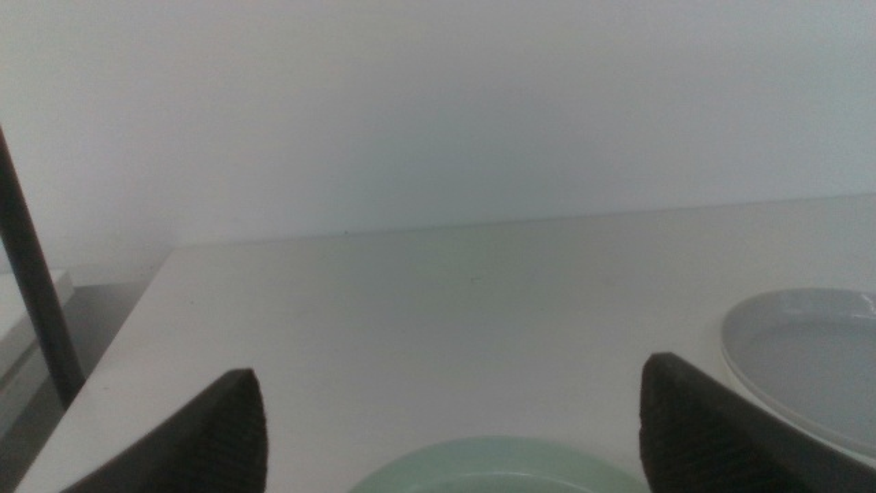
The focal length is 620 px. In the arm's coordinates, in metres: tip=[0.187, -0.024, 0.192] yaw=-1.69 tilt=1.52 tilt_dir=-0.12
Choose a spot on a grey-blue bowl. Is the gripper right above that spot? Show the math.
Grey-blue bowl: pixel (808, 362)
Going straight down, the gripper lands: below the picture
Gap right in the picture: about 0.249 m
Gap up in the picture: about 0.260 m
Picture right, in the arm's axes = (cos(yaw), sin(yaw)) = (cos(-1.69), sin(-1.69)) = (-0.119, -0.993)
Picture up, in the arm's axes = (-sin(yaw), cos(yaw)) = (0.993, -0.119)
Move = gap right * picture right + gap up * picture up = 0.249 * (-0.119, -0.993) + 0.260 * (0.993, -0.119) = (0.229, -0.278) m
Goal = tip + move = (0.187, -0.024) + (0.229, -0.278) = (0.416, -0.302) m
Distance to move = sqrt(0.229^2 + (-0.278)^2) = 0.360 m
Lined up (within 0.02 m)? 0.360 >= 0.02, so no
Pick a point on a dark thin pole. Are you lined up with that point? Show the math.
Dark thin pole: pixel (28, 260)
Going straight down, the gripper lands: below the picture
Gap right in the picture: about -0.254 m
Gap up in the picture: about 0.250 m
Picture right, in the arm's axes = (cos(yaw), sin(yaw)) = (cos(-1.69), sin(-1.69)) = (-0.119, -0.993)
Picture up, in the arm's axes = (-sin(yaw), cos(yaw)) = (0.993, -0.119)
Move = gap right * picture right + gap up * picture up = -0.254 * (-0.119, -0.993) + 0.250 * (0.993, -0.119) = (0.278, 0.222) m
Goal = tip + move = (0.187, -0.024) + (0.278, 0.222) = (0.465, 0.198) m
Distance to move = sqrt(0.278^2 + 0.222^2) = 0.356 m
Lined up (within 0.02 m)? 0.356 >= 0.02, so no
